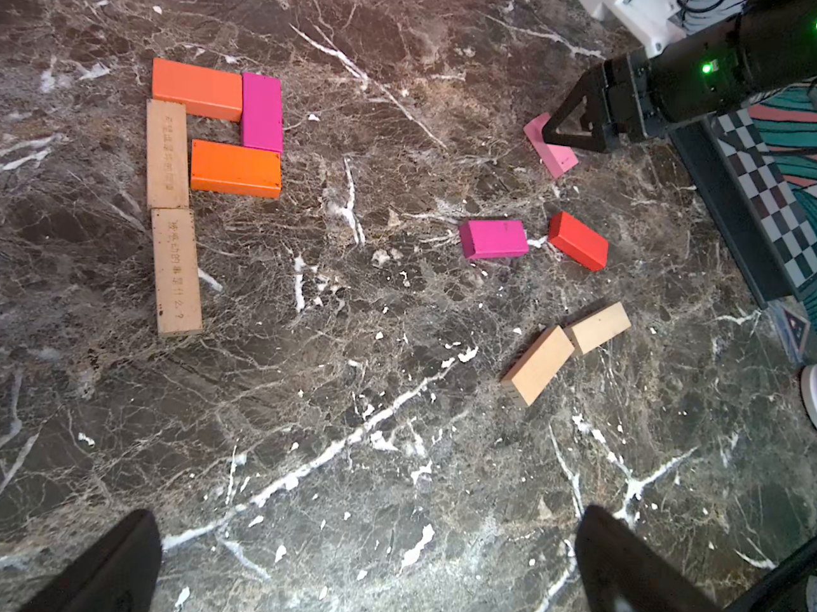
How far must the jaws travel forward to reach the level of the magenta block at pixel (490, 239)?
about 28.5 cm

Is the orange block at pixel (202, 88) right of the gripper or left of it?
left

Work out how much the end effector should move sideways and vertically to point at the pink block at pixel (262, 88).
7.7 cm to the left, 6.8 cm up

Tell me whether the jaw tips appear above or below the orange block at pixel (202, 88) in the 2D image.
below

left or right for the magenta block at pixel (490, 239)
right

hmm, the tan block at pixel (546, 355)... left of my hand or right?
right

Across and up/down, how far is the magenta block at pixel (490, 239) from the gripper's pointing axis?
11.0 cm to the right, 4.4 cm down

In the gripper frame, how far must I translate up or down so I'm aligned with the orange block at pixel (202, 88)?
6.9 cm up

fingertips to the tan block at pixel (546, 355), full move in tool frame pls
15.3 cm to the right, 12.2 cm down, 23.3 cm forward

